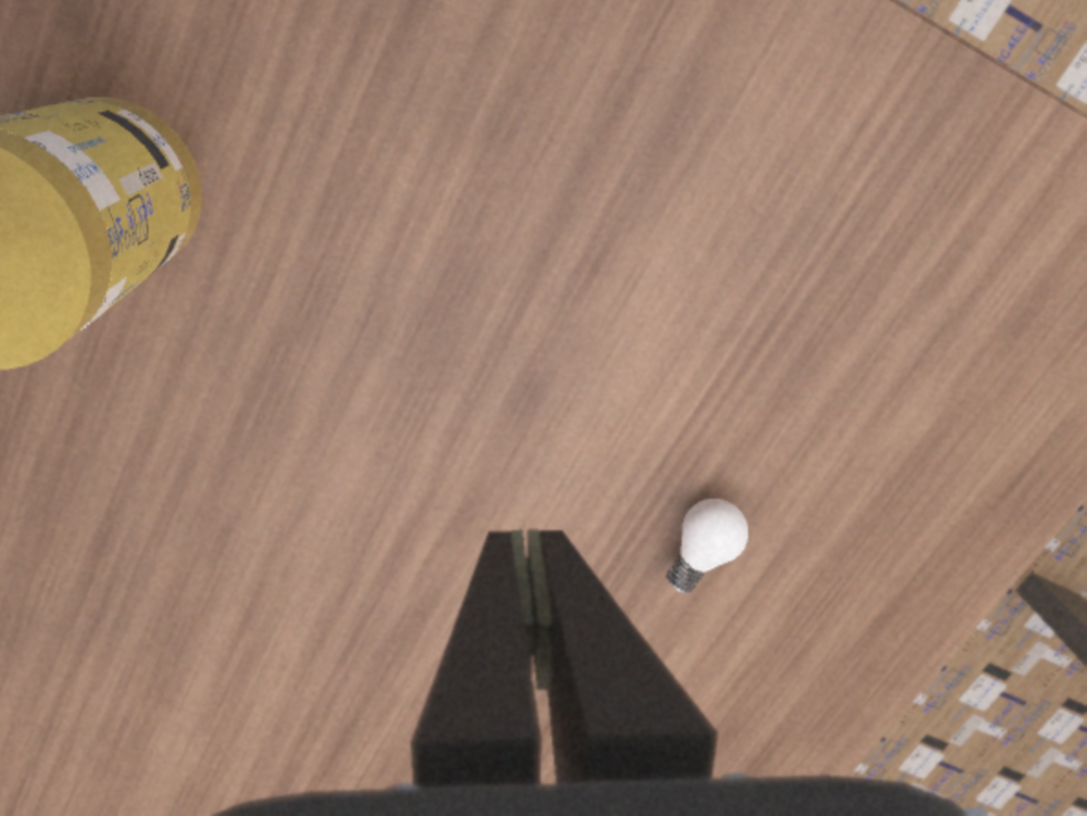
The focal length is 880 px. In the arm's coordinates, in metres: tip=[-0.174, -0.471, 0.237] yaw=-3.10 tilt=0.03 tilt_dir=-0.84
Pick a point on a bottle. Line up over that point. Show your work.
Bottle: pixel (41, 226)
Going straight down, the gripper lands at: (499, 259)
Error right in the picture ≈ -0.121 m
Error up in the picture ≈ 0.040 m
Picture right, in the arm's axes = (cos(yaw), sin(yaw)) = (cos(-3.10), sin(-3.10)) = (-0.999, -0.042)
Picture up, in the arm's axes = (-sin(yaw), cos(yaw)) = (0.042, -0.999)
Move = error right × picture right + error up × picture up = -0.121 × (-0.999, -0.042) + 0.040 × (0.042, -0.999) = (0.123, -0.035) m
Goal = tip + move = (-0.174, -0.471) + (0.123, -0.035) = (-0.051, -0.506) m
Length of the move = √(0.123² + (-0.035)²) = 0.128 m
Lined up to begin with (within 0.02 m)? 0.128 ≥ 0.02, so no
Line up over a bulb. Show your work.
Bulb: pixel (708, 541)
Going straight down, the gripper lands at: (499, 259)
Error right in the picture ≈ 0.087 m
Error up in the picture ≈ -0.116 m
Picture right, in the arm's axes = (cos(yaw), sin(yaw)) = (cos(-3.10), sin(-3.10)) = (-0.999, -0.042)
Picture up, in the arm's axes = (-sin(yaw), cos(yaw)) = (0.042, -0.999)
Move = error right × picture right + error up × picture up = 0.087 × (-0.999, -0.042) + (-0.116) × (0.042, -0.999) = (-0.092, 0.112) m
Goal = tip + move = (-0.174, -0.471) + (-0.092, 0.112) = (-0.266, -0.359) m
Length of the move = √((-0.092)² + 0.112²) = 0.145 m
Lined up to begin with (within 0.02 m)? 0.145 ≥ 0.02, so no
